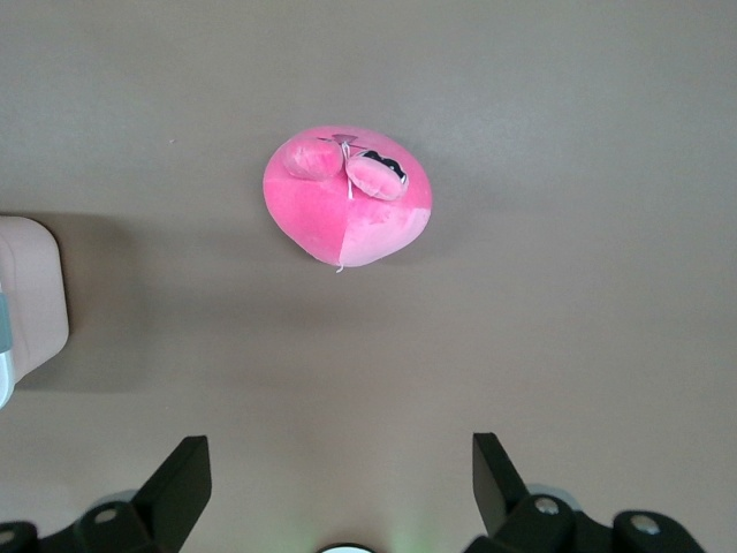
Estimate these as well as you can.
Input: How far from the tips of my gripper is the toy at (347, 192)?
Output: 29.0 centimetres
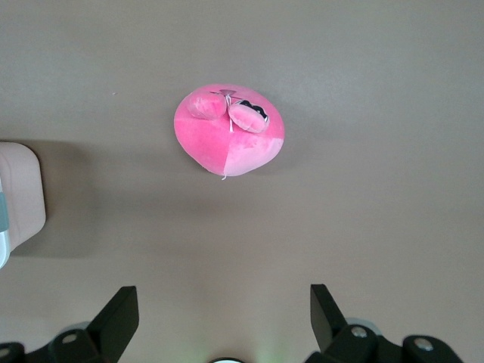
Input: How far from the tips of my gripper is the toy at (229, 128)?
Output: 29.1 centimetres
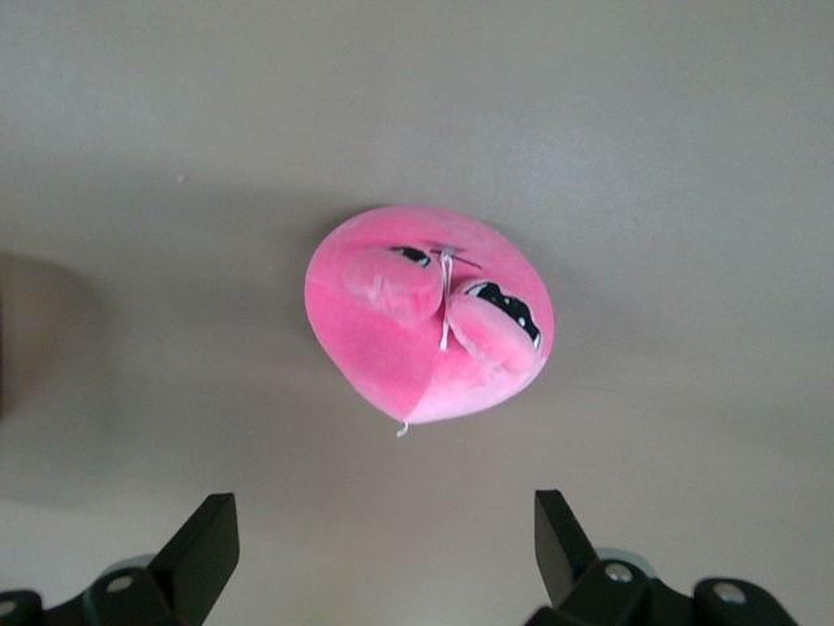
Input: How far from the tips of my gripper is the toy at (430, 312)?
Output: 12.4 centimetres
